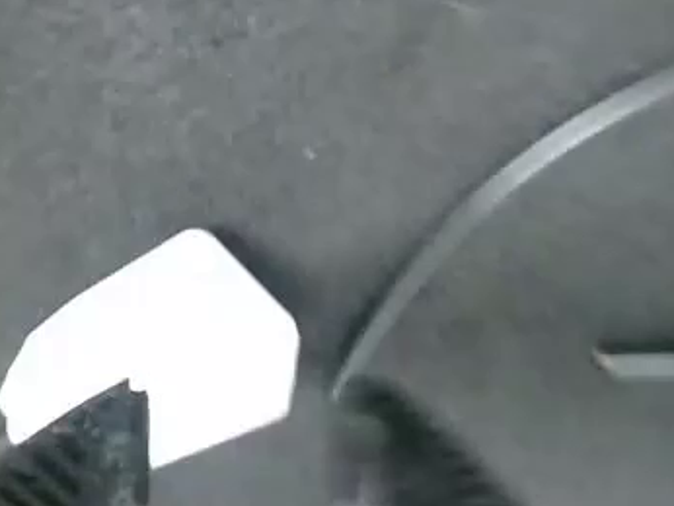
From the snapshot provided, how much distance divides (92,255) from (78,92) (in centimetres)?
3.1

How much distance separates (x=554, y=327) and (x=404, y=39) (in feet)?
0.20

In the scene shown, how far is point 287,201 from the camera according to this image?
0.483 ft

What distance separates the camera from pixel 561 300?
15.7 cm

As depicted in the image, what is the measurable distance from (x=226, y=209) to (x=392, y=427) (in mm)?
49

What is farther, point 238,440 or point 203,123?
point 238,440

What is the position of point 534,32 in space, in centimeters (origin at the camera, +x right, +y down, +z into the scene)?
(2.7, -3.1, 13.1)

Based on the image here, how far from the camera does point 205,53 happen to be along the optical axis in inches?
5.23

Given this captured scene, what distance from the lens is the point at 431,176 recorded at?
0.14 metres

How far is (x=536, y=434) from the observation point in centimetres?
17.6

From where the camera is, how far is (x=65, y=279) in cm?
15.6

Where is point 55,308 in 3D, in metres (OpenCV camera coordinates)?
(-0.052, 0.010, 0.160)

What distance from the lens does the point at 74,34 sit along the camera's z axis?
0.428 feet

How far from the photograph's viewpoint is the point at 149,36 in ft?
0.43

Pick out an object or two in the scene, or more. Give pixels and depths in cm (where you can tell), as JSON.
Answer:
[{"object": "black lead", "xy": [517, 174], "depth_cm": 14.3}, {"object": "white angular plastic block", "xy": [184, 337]}]

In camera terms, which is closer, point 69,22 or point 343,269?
point 69,22

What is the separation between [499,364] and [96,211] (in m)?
0.08
